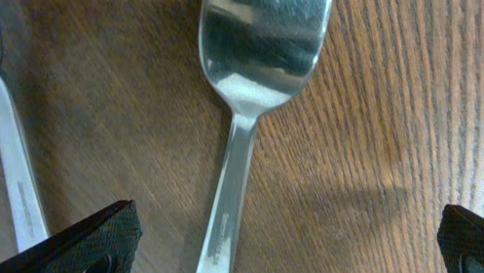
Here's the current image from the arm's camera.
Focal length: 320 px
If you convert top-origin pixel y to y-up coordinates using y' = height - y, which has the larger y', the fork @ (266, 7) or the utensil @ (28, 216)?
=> the fork
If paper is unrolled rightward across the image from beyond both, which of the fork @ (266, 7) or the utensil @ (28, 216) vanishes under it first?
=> the utensil
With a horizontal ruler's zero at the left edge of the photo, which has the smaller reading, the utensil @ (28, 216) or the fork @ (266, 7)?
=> the utensil
